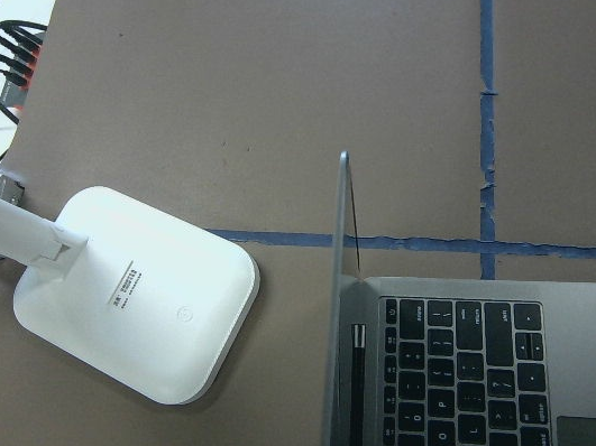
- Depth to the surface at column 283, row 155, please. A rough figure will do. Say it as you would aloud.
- sixteen inches
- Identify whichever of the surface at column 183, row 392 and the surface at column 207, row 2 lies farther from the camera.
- the surface at column 207, row 2
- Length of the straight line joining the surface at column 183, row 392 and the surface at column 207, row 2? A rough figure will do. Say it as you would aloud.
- thirteen inches
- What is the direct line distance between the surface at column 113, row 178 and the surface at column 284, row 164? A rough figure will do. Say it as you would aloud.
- six inches
